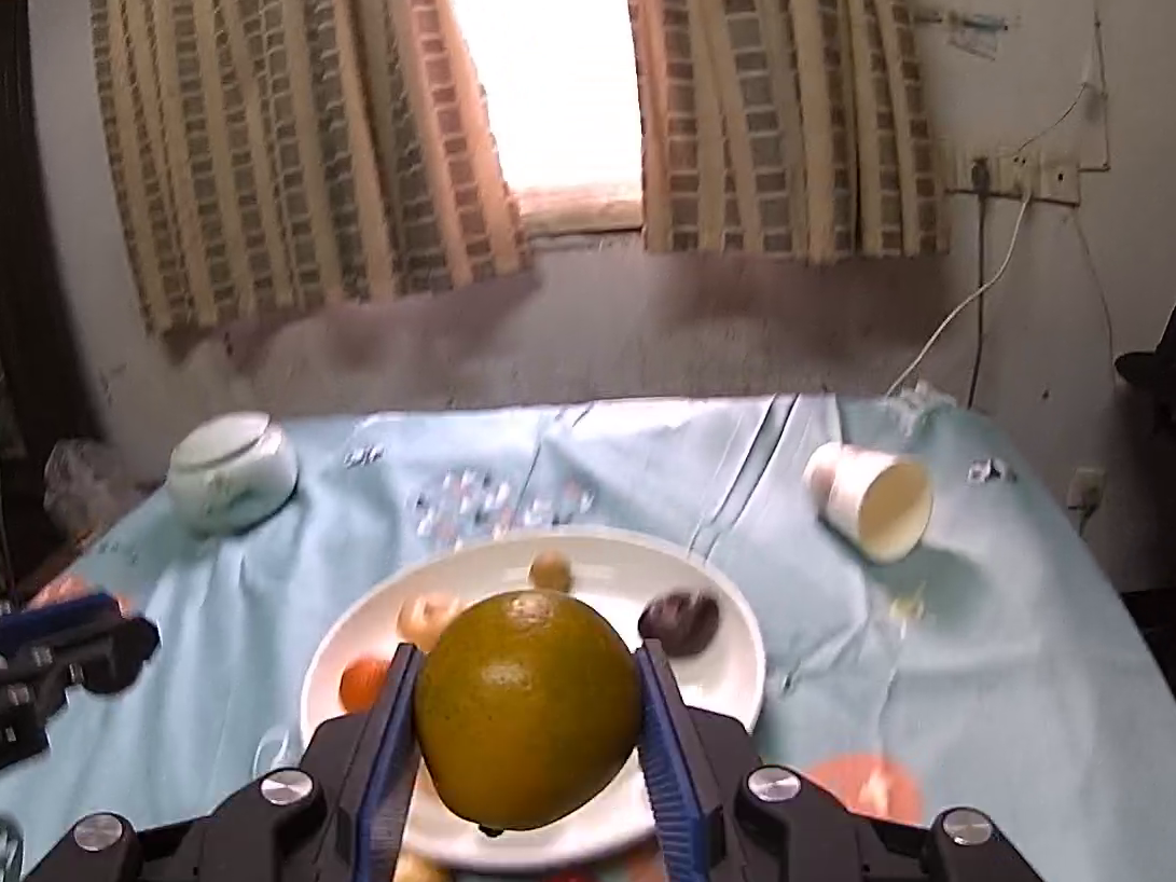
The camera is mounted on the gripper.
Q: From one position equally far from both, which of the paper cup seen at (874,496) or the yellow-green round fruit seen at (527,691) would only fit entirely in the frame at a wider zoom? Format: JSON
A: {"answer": "the paper cup"}
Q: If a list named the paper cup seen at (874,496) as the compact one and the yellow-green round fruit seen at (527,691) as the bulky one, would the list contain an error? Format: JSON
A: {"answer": "yes"}
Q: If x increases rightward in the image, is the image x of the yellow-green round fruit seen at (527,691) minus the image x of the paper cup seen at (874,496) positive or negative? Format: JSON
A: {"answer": "negative"}
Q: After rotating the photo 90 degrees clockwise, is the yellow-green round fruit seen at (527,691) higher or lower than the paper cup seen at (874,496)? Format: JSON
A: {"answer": "higher"}
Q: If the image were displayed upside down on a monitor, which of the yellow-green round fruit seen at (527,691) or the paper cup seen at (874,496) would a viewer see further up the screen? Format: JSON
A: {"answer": "the yellow-green round fruit"}
